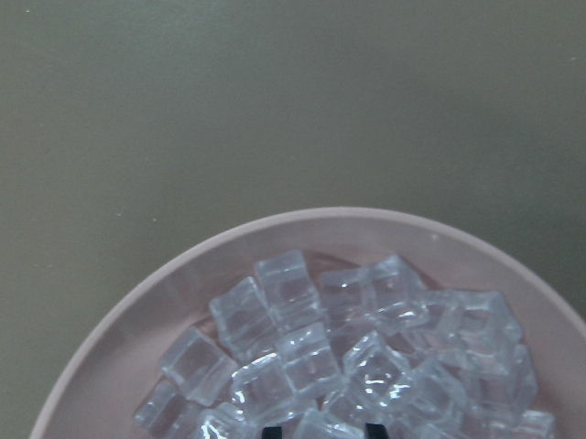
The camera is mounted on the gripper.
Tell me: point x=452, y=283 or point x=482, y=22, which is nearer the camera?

Point x=452, y=283, I think.

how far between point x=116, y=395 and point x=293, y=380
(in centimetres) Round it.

I'd say 9 centimetres.

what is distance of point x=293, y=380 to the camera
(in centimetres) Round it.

Around 18 centimetres.

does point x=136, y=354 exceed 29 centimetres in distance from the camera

no

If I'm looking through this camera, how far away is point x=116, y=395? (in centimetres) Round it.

Its depth is about 20 centimetres.

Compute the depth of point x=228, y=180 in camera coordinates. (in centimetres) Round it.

Looks like 24 centimetres.

